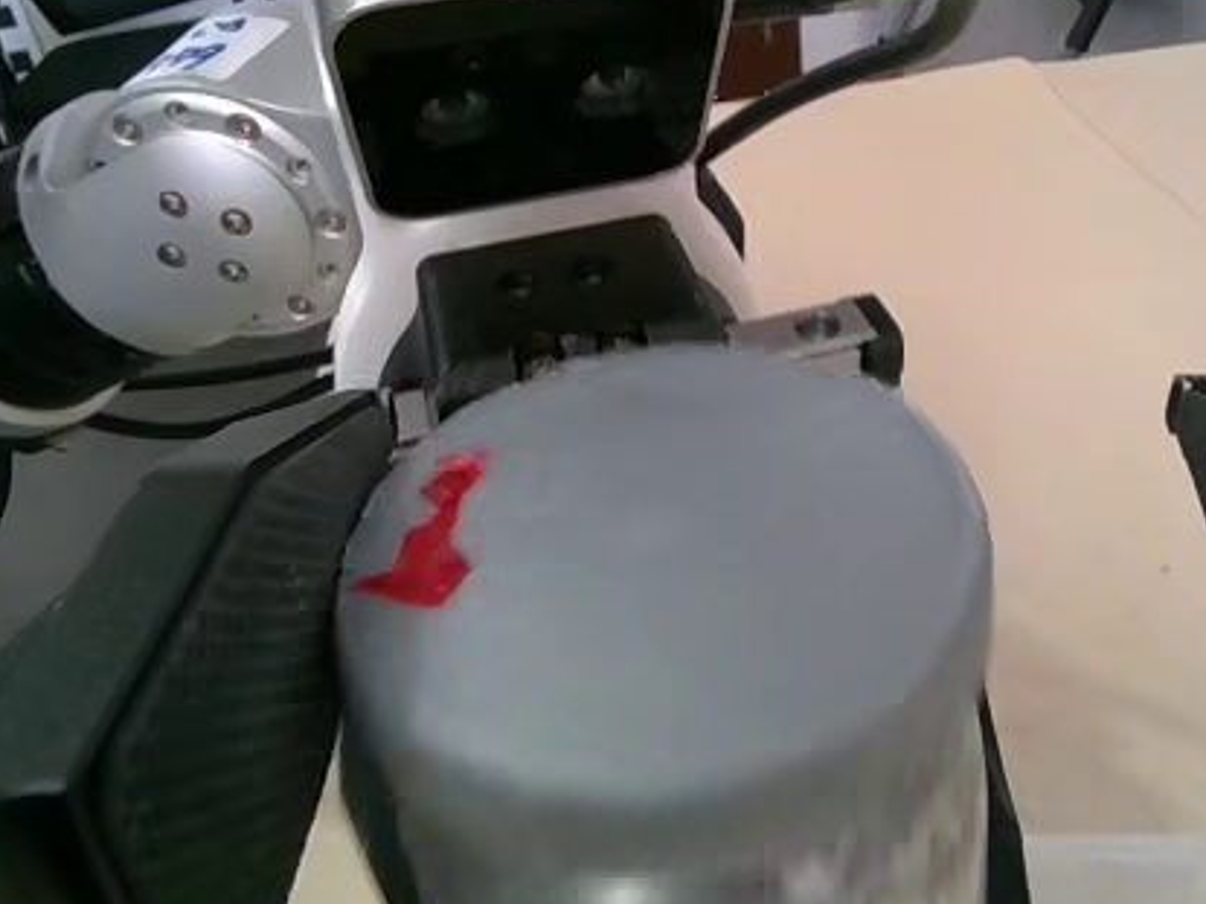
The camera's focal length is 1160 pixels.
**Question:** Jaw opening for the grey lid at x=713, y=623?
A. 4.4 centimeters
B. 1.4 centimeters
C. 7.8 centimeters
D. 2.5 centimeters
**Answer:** A

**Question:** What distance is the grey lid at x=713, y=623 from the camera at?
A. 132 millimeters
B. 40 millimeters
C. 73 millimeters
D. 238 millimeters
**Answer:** C

